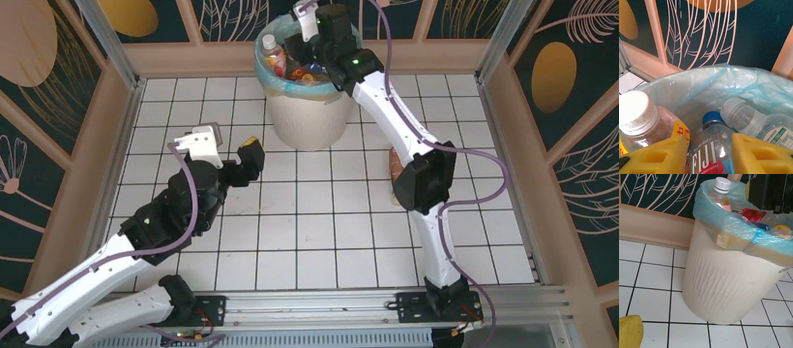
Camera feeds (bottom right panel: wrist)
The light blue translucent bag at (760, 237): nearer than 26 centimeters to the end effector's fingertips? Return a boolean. True
